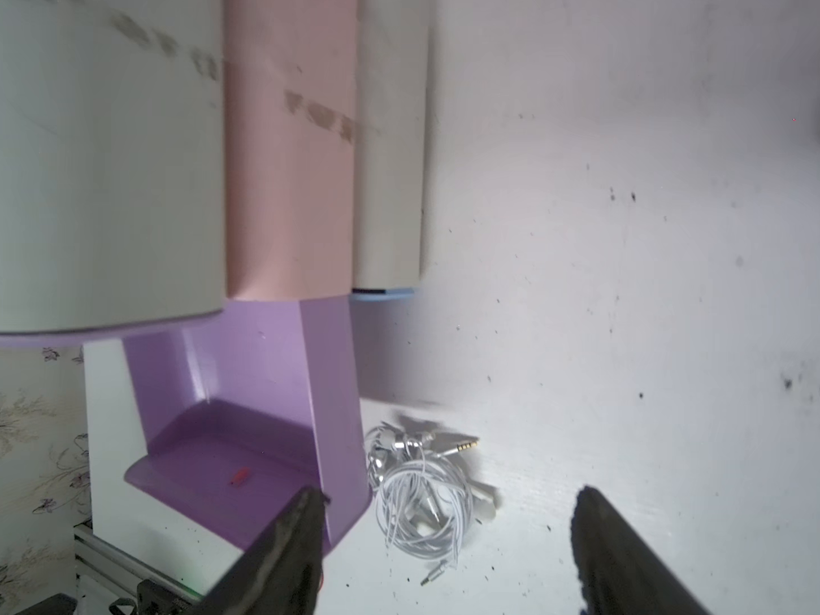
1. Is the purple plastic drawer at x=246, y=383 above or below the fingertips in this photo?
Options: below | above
above
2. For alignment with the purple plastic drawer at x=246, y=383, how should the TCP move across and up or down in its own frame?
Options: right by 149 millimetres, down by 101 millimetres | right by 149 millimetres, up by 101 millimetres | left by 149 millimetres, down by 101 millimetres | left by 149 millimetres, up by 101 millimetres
left by 149 millimetres, down by 101 millimetres
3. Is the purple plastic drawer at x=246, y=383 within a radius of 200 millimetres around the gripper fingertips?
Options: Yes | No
No
